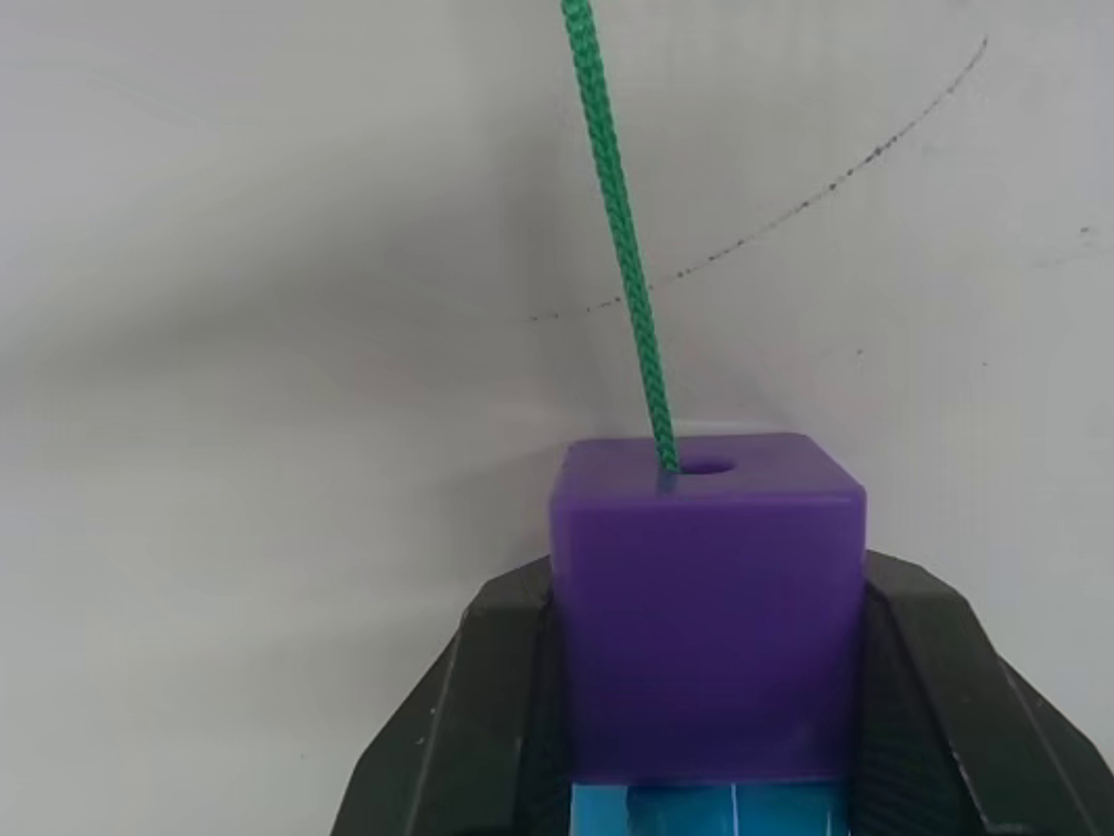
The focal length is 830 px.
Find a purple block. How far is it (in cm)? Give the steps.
Position in the image: (711, 579)
Endpoints: (562, 614), (860, 605)
Size in pixels = √((860 − 562)² + (614 − 605)²) = 298 px
Actual size ≈ 2.7 cm
Depth = focal length × actual size ÷ size in pixels = 830 × 2.7 ÷ 298 = 7.5 cm
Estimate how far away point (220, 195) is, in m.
0.093
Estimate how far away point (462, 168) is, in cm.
9.0
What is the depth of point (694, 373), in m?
0.097
